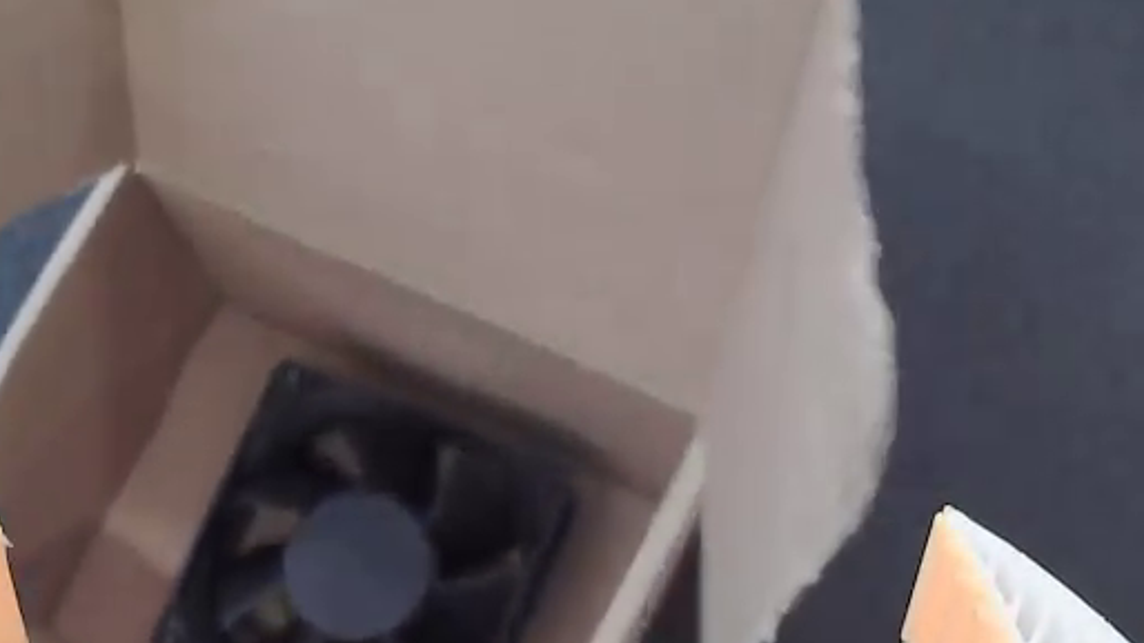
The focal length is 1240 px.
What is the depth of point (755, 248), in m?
0.239
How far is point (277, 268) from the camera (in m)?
0.339
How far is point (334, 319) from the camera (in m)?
0.355
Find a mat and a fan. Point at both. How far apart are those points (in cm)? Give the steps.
Mat: pixel (1027, 134), depth ≈ 38.5 cm
Fan: pixel (366, 570), depth ≈ 33.2 cm
Gap in the image plane ≈ 26.6 cm
Depth gap = 38.5 - 33.2 = 5.3 cm
Total distance = √(gap in the image plane² + depth gap²) = √(26.6² + 5.3²) = 27.1 cm
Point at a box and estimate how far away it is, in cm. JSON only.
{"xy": [81, 368], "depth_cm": 33.5}
